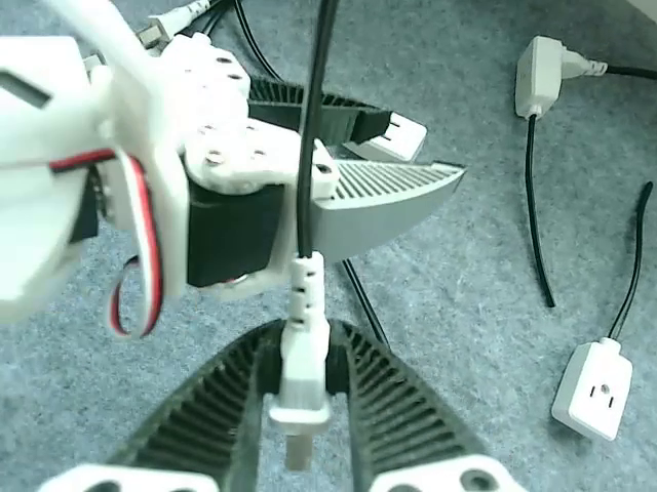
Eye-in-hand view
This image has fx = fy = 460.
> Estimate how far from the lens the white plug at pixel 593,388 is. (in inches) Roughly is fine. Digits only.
10
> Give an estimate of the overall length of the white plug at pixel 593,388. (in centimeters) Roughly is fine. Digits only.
6
